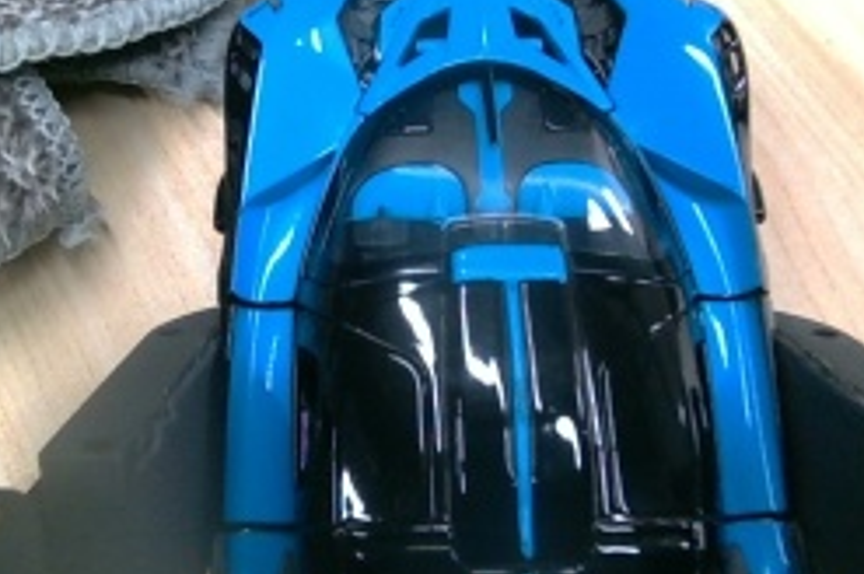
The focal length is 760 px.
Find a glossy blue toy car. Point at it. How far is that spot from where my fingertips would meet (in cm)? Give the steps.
Where the fingertips would meet: pixel (478, 358), depth ~ 11.2 cm
Glossy blue toy car: pixel (508, 561), depth ~ 6.4 cm
Ahead = object depth - fingertip depth = 6.4 - 11.2 = -4.8 cm
Right of the fingertips ~ -0.1 cm
Down from the fingertips ~ 1.4 cm
Distance = sqrt(ahead**2 + right**2 + down**2) = sqrt((-4.8)**2 + (-0.1)**2 + 1.4**2) = 5.0 cm
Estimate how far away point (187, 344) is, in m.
0.079
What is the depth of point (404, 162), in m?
0.084
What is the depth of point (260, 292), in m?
0.079
